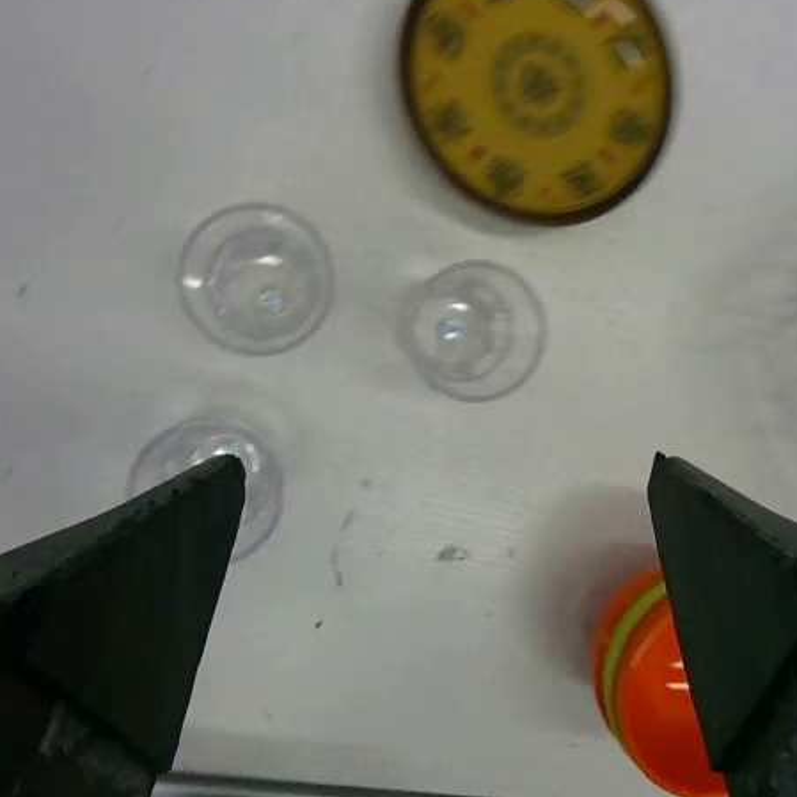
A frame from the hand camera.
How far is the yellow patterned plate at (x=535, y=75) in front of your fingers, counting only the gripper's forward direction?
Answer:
I'd say 0.28 m.
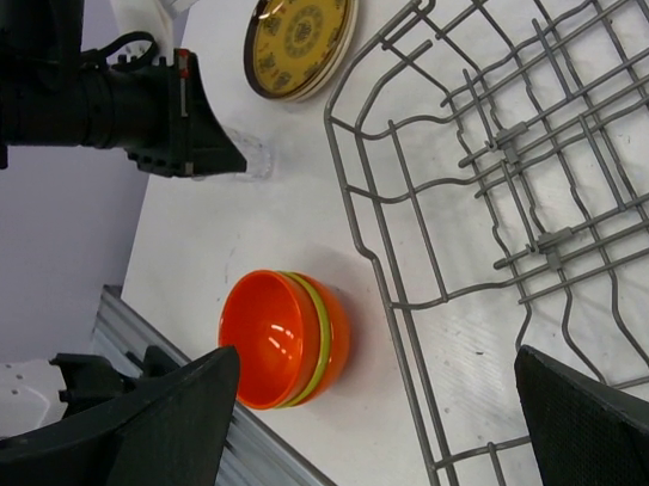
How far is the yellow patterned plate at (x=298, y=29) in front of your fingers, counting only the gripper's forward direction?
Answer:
I'd say 0.43 m.
